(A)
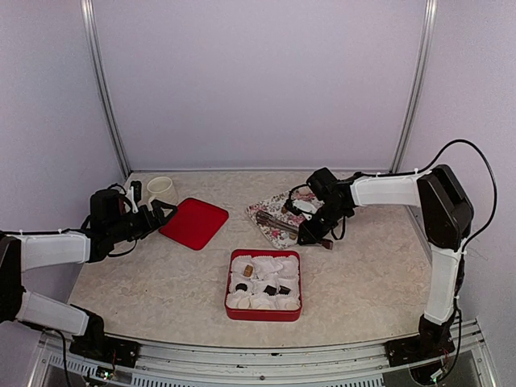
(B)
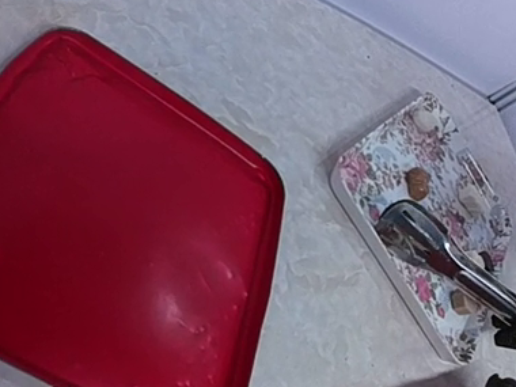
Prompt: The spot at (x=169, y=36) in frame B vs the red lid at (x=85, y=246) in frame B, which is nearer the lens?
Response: red lid at (x=85, y=246) in frame B

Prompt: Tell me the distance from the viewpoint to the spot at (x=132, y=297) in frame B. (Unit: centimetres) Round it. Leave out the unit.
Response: 23

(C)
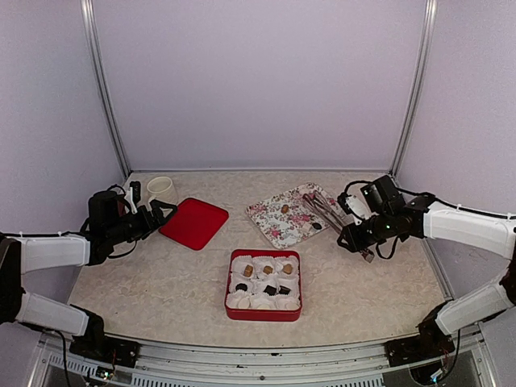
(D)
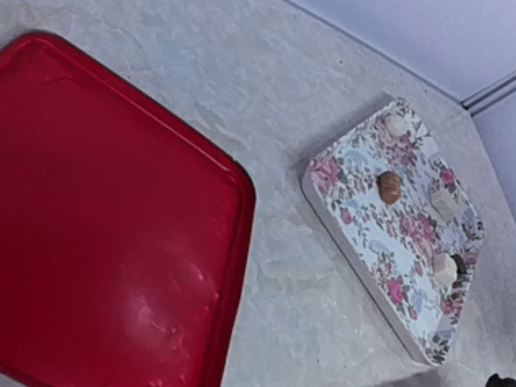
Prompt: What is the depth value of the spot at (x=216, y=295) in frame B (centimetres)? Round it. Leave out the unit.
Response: 26

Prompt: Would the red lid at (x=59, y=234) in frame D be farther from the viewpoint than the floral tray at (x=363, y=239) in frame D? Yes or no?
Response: no

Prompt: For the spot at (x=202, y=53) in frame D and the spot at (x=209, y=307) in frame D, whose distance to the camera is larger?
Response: spot at (x=202, y=53) in frame D

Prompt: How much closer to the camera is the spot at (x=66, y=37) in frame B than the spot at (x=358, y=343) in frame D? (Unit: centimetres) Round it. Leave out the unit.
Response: 8

